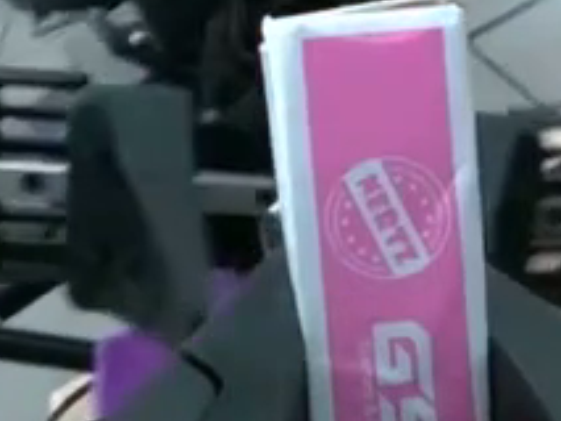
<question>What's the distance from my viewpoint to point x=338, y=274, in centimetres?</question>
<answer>Around 8.2 centimetres.</answer>
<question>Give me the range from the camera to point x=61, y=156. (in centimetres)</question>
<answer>Looks like 23.5 centimetres.</answer>
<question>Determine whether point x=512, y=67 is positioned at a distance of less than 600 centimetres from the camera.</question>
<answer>yep</answer>
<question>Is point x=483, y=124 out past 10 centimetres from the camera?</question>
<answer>yep</answer>
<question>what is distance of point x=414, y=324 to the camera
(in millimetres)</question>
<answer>Depth: 82 millimetres.</answer>
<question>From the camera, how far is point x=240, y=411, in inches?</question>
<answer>I'd estimate 2.6 inches.</answer>
